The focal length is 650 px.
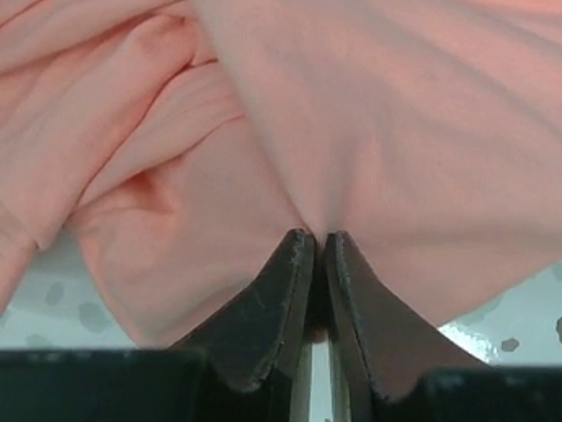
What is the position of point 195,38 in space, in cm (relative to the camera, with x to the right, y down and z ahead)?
(-3.4, -6.9, 25.6)

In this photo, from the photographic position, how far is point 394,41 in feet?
0.717

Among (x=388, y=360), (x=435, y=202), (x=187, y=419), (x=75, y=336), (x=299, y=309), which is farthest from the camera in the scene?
(x=75, y=336)

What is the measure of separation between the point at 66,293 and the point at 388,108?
0.175 metres

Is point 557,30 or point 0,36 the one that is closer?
point 557,30

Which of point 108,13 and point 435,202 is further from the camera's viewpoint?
point 108,13

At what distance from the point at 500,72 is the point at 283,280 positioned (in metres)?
0.149

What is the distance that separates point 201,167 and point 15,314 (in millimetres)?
123

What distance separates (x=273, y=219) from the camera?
232 millimetres

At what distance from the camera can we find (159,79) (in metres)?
0.254

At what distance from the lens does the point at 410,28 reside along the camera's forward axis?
0.222 m

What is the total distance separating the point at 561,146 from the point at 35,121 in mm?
199

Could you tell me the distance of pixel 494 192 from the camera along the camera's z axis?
21.0 centimetres

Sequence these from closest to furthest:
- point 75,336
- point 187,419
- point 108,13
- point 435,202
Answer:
point 187,419 → point 435,202 → point 108,13 → point 75,336

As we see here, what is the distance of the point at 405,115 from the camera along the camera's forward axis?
21.2cm

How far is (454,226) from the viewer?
0.209 meters

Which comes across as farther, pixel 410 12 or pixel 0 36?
pixel 0 36

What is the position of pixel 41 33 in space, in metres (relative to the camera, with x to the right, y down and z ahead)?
(-0.095, -0.071, 0.258)

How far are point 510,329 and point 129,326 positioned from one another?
0.169 metres

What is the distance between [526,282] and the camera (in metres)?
0.292

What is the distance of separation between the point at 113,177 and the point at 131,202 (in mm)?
14

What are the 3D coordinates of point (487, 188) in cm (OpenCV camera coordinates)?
(6.9, -0.7, 21.0)

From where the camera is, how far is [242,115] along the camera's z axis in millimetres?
245
